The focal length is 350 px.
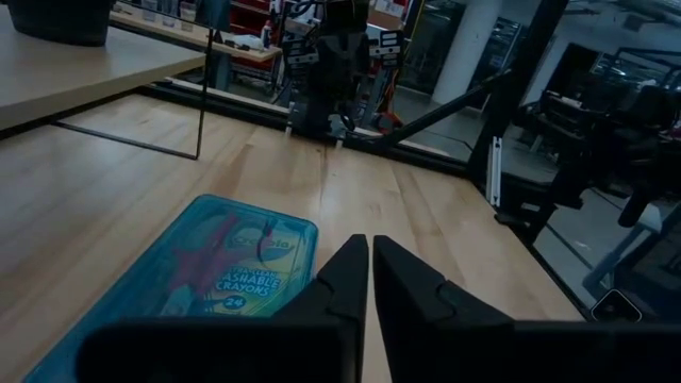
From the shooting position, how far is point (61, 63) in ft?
0.794

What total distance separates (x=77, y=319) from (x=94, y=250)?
0.246 feet

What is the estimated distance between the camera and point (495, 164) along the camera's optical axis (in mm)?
714

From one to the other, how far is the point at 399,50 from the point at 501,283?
364mm

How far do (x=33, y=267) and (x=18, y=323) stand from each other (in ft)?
0.179

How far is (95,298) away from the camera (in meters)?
0.254

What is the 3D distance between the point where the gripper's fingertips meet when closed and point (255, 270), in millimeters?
186

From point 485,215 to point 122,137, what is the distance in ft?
1.960

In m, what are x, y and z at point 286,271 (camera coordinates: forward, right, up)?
(0.282, -0.046, -0.063)

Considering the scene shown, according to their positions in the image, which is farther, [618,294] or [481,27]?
[481,27]

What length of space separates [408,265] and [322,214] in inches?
15.00

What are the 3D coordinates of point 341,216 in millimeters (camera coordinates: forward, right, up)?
(469, -3, -29)

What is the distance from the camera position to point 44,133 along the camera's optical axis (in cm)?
43.6

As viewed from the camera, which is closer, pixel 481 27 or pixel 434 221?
pixel 434 221

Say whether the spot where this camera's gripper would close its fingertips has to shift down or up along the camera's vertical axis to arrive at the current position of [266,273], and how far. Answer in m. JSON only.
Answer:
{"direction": "down", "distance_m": 0.044}

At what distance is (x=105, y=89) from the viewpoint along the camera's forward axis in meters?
0.243

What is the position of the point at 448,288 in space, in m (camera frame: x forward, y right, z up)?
(0.070, 0.022, -0.019)

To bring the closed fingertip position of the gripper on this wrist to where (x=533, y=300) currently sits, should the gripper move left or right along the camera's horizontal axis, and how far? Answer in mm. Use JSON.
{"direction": "right", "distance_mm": 225}

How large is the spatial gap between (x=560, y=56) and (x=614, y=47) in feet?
1.971

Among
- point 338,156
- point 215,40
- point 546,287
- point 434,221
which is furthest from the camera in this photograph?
point 215,40

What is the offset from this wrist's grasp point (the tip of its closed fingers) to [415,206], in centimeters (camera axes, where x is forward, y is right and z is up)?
(45.7, 10.9, 0.0)

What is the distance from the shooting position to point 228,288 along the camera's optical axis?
0.831 feet

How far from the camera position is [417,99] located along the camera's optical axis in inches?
199.80

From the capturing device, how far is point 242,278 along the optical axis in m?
0.264

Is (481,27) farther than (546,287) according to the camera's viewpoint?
Yes

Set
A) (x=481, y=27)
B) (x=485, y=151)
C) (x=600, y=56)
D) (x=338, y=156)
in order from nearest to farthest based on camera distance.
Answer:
(x=338, y=156) < (x=485, y=151) < (x=600, y=56) < (x=481, y=27)

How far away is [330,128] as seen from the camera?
0.717 meters
